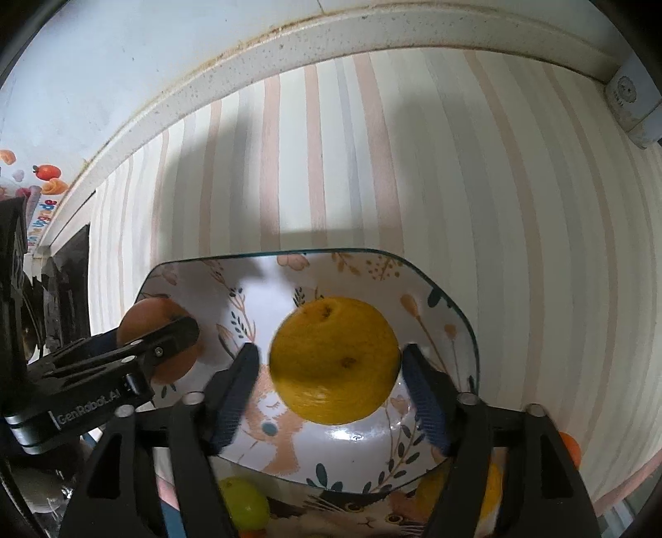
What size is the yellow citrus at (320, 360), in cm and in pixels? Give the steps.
True span ≈ 5.3 cm
Edge pixels: (269, 360), (399, 360)
Span in the image = 399 − 269 = 130 px
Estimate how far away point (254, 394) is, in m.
0.17
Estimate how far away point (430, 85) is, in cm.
13.7
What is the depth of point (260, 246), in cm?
17.5
